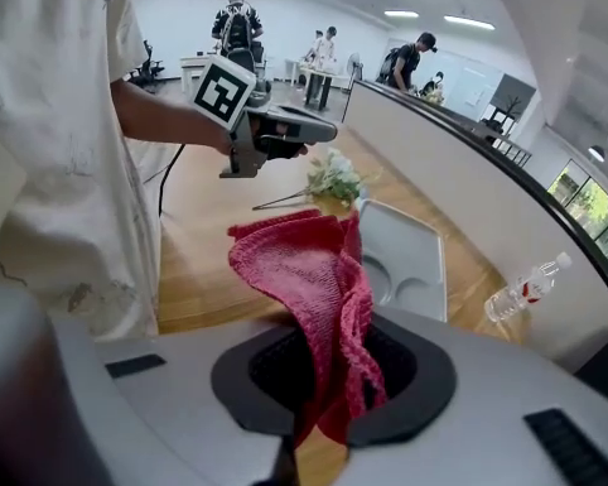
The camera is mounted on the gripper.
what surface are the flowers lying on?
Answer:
They're lying on a wood-look tabletop.
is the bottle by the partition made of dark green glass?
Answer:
No, it's clear and looks plastic
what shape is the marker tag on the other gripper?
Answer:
Square
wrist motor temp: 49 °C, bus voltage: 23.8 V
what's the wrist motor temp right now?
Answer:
49 °C
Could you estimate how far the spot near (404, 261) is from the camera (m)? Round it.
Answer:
Approximately 0.32 meters.
